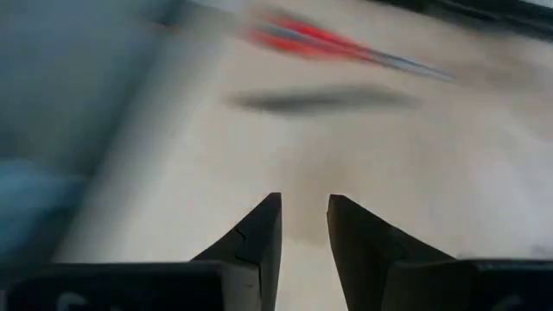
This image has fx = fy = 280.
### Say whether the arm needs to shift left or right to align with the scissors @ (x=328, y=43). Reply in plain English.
Right, judging by the image.

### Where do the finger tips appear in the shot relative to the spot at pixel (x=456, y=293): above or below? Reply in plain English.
The finger tips appear above the spot at pixel (x=456, y=293) in the shot.

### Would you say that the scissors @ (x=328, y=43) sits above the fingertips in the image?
Yes.

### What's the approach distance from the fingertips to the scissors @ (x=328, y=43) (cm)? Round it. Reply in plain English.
I'd say 22 cm.

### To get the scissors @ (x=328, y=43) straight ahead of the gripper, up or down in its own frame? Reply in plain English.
Shift up.

